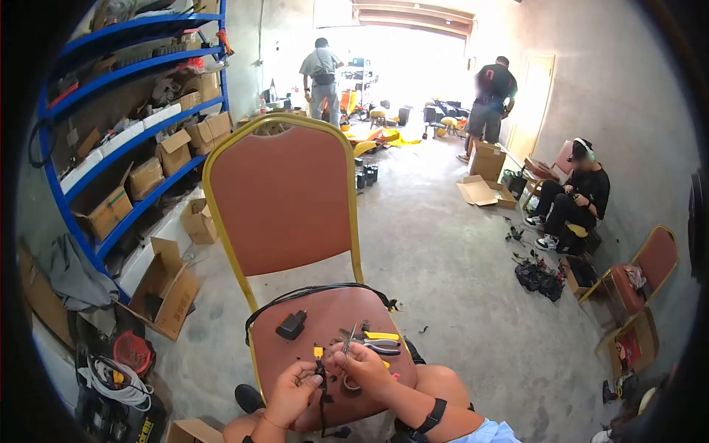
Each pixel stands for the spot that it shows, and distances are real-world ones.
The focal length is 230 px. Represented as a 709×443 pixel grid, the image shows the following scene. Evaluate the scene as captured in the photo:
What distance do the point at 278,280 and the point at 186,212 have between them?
84.4 centimetres

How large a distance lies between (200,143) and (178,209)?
490mm

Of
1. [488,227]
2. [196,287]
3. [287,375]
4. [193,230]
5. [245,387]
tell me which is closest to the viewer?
[287,375]

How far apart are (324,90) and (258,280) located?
233.1 centimetres

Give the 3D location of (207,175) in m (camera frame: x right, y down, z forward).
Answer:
(-0.363, -0.118, 0.441)

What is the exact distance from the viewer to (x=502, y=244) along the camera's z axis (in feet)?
4.816

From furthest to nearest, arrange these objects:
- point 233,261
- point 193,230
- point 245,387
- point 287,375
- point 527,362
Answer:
point 193,230, point 527,362, point 245,387, point 233,261, point 287,375

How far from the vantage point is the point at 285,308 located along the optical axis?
22.76 inches

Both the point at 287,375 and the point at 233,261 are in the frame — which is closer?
the point at 287,375

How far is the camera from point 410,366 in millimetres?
477

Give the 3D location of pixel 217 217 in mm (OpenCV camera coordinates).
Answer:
(-354, -20, 485)

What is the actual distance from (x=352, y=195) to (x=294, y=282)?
798mm

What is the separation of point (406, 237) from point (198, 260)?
1.423m

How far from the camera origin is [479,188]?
2015mm

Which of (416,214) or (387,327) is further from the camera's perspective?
(416,214)

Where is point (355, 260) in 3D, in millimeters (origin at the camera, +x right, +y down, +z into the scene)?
(-14, 112, 716)

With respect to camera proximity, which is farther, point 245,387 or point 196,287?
point 196,287

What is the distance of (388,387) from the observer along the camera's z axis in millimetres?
326

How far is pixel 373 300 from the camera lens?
2.046 ft

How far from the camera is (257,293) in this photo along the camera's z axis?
1115 mm

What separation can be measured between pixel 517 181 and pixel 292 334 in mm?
2334

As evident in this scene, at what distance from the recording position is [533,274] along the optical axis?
46.01 inches

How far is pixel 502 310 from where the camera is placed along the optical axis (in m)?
1.056
